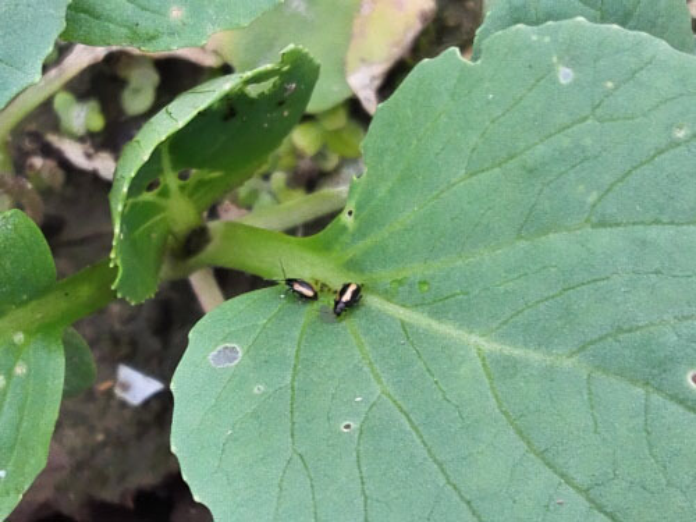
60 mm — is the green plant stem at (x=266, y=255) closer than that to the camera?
no

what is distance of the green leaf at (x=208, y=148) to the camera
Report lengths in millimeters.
around 83 mm

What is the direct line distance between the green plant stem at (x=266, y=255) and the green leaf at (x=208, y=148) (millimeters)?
around 9 mm

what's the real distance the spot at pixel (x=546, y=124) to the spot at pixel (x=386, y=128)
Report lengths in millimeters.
around 10 mm

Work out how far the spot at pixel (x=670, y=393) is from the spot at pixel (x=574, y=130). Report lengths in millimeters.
around 16 mm

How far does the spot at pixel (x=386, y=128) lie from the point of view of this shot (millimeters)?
around 77 mm

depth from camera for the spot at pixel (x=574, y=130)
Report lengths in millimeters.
around 73 mm

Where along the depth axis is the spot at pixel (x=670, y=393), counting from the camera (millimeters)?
around 70 mm

